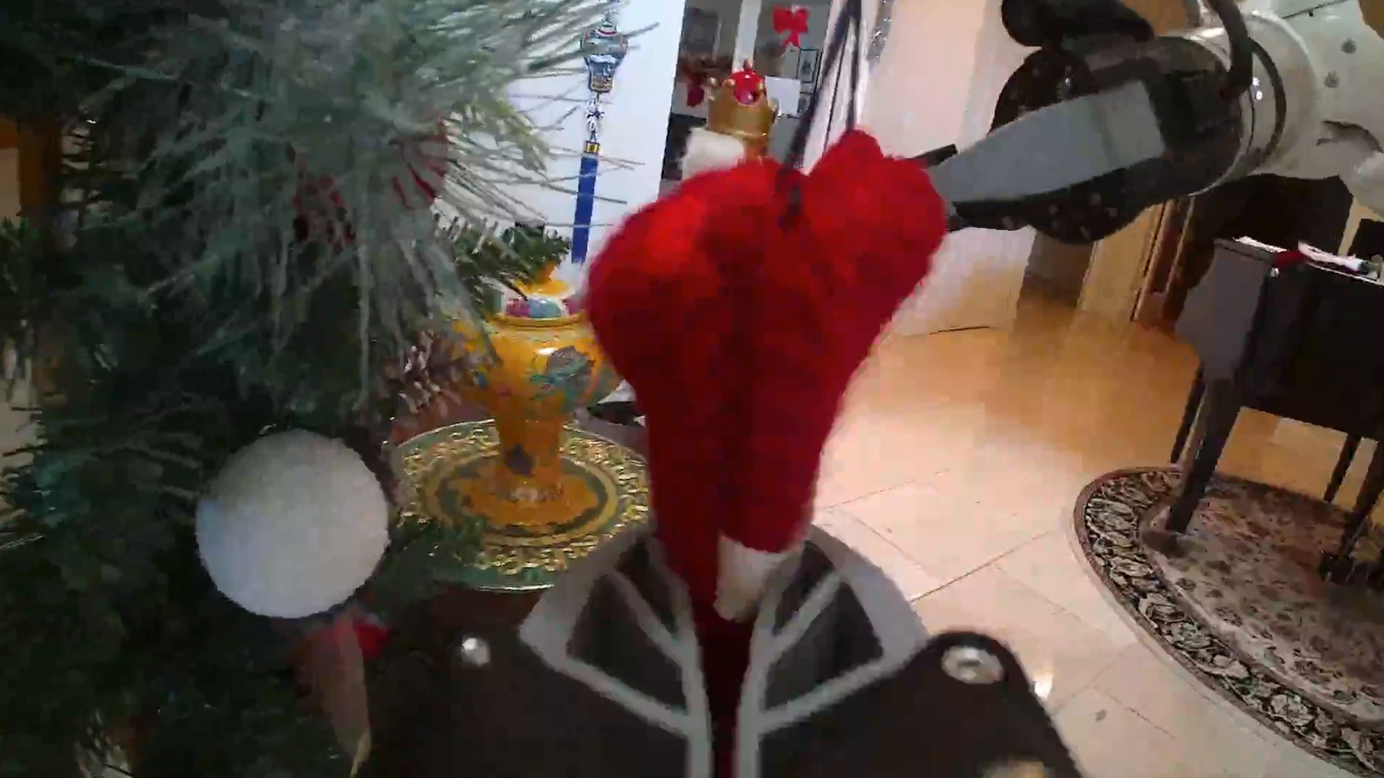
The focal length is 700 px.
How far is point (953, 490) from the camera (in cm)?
226.4
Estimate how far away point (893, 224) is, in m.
0.088
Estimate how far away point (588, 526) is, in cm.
55.3
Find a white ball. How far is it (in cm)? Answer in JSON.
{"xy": [293, 513], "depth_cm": 22.9}
